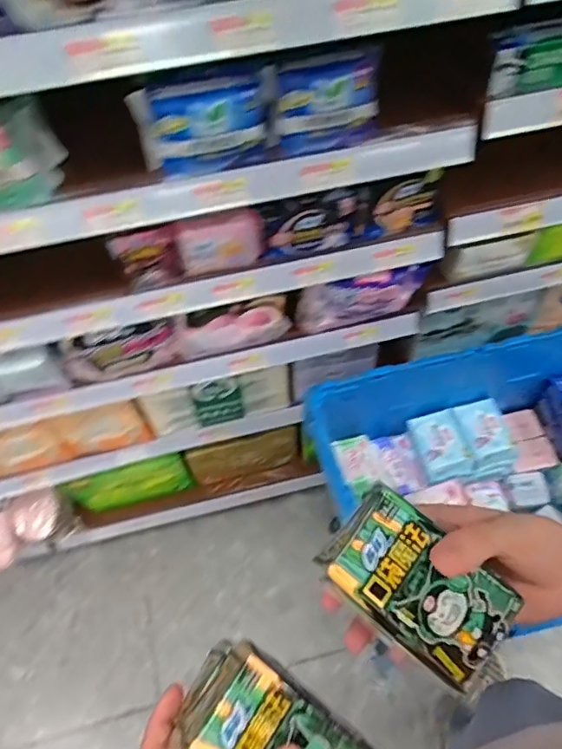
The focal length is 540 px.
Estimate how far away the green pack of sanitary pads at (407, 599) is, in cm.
32.8
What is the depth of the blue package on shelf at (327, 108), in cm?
60.0
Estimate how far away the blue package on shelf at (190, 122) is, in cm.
59.1
